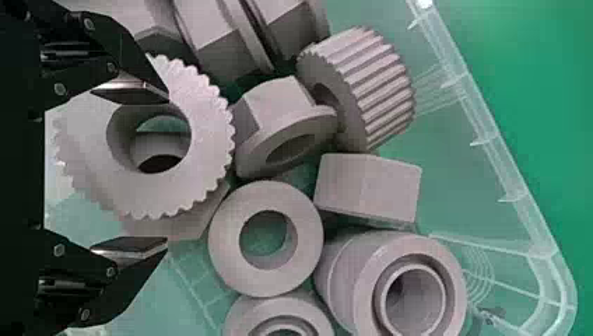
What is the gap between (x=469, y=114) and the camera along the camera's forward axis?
21.0cm

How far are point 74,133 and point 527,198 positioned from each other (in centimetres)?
29.9

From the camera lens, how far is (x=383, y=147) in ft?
1.021

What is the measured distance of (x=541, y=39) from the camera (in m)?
0.418

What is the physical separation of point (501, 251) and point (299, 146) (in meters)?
0.190

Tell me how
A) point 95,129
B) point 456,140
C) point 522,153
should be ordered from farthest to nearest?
point 522,153
point 456,140
point 95,129

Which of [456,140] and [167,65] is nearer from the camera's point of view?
[167,65]

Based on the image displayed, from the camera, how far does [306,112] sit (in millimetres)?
223

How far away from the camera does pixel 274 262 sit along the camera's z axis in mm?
270

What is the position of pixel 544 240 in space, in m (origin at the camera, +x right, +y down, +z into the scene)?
(0.176, 0.050, 0.213)

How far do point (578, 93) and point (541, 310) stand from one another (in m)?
0.366

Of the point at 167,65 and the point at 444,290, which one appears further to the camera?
the point at 444,290

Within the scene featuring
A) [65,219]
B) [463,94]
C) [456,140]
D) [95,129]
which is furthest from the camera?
[65,219]

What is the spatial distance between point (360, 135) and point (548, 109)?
0.346m

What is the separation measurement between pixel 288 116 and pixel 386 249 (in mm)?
121

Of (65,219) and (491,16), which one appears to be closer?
(65,219)

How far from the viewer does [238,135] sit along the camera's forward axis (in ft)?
0.802

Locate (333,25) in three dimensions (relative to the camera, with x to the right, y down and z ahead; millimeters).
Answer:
(34, -138, 286)

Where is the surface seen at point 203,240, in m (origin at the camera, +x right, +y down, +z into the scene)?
(-0.090, 0.066, 0.288)

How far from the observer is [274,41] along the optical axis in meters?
0.258

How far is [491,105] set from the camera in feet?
1.298

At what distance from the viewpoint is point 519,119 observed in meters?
0.402

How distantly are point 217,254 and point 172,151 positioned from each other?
89 millimetres
